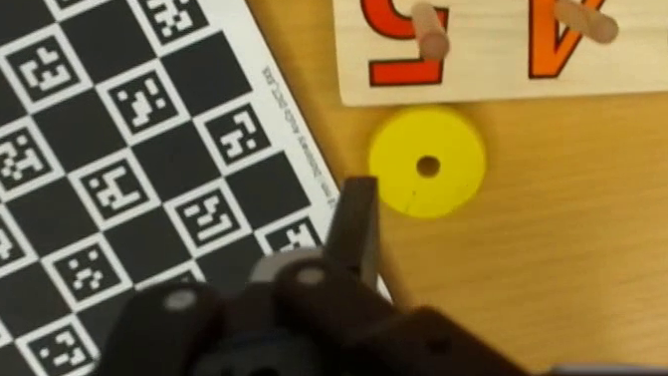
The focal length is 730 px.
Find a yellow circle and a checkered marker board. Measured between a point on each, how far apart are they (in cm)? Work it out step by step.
Yellow circle: pixel (436, 135), depth: about 22.3 cm
Checkered marker board: pixel (18, 68), depth: about 20.7 cm
Offset across the image: about 12.0 cm
Depth offset = 22.3 - 20.7 = 1.6 cm
Distance = sqrt(offset across the image^2 + depth offset^2) = sqrt(12.0^2 + 1.6^2) = 12.1 cm
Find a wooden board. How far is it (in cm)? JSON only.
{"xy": [496, 75], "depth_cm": 21.7}
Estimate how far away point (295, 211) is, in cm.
22.8
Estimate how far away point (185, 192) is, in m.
0.222
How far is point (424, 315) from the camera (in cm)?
9.8
